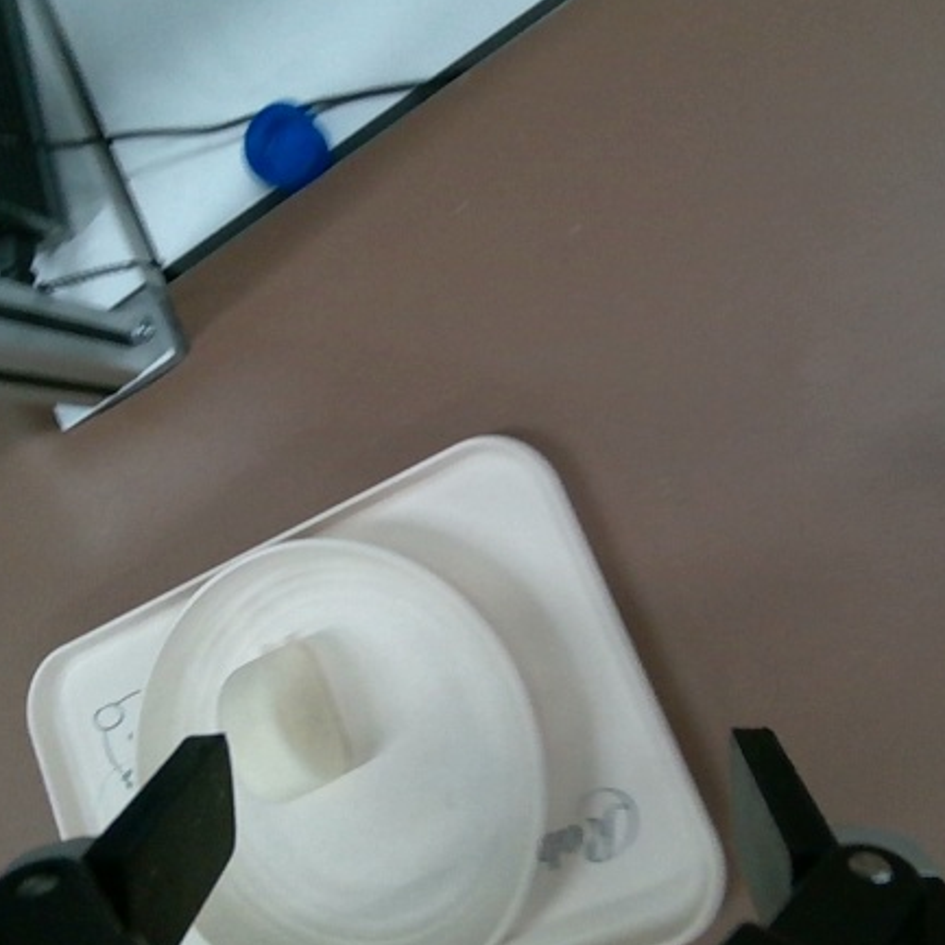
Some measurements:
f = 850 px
1. Measure the sideways offset of the plate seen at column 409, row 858 from the jaws. Use centimetres. Round it. Say it as you would aloud.
left four centimetres
2. Can you tell how far the plate is from the camera? Use centimetres. Round it. Say it as you would aloud.
thirty-seven centimetres
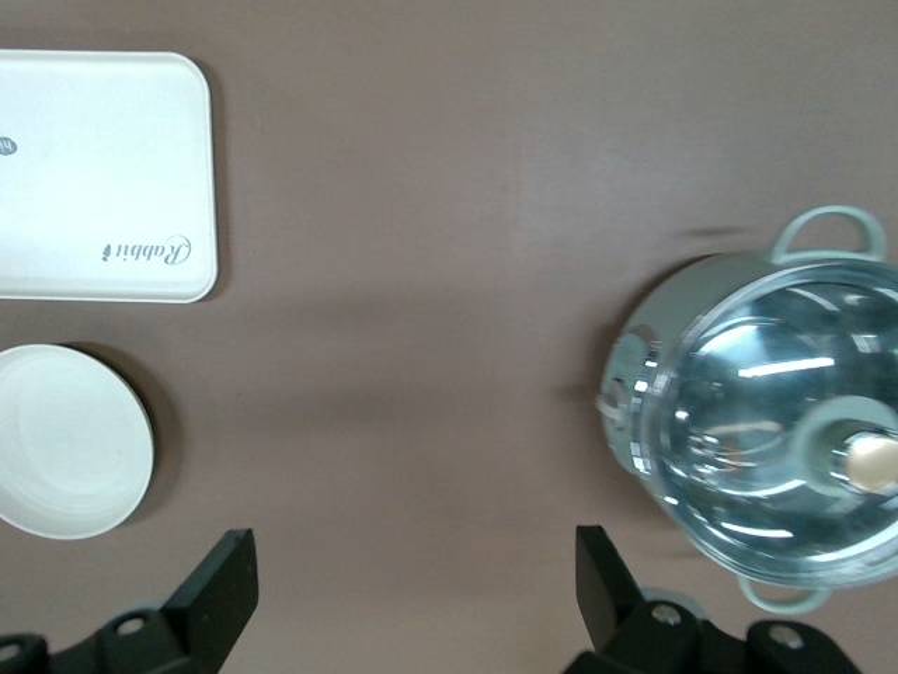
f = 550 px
3. Measure the sideways offset of the steel pot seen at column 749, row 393 from the jaws. Use centimetres. Round it. Say it as you would aloud.
right twenty-three centimetres
4. Can you tell how far the steel pot is from the camera? Use centimetres. Round it. Say it as you would aloud.
thirty-nine centimetres
